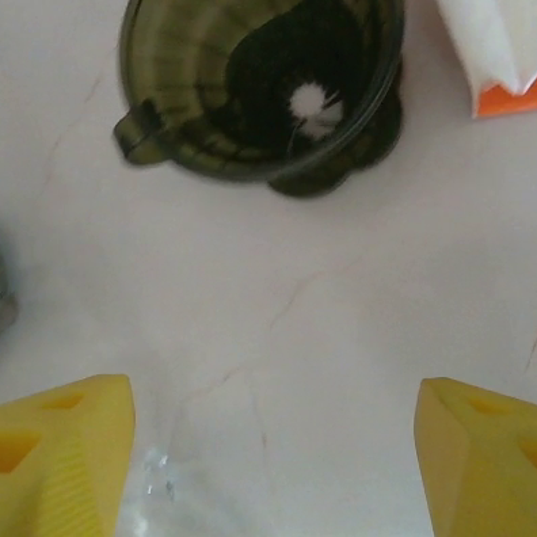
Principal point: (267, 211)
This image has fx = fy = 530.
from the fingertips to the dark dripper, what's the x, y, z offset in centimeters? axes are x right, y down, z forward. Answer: -0.3, -11.1, 14.1
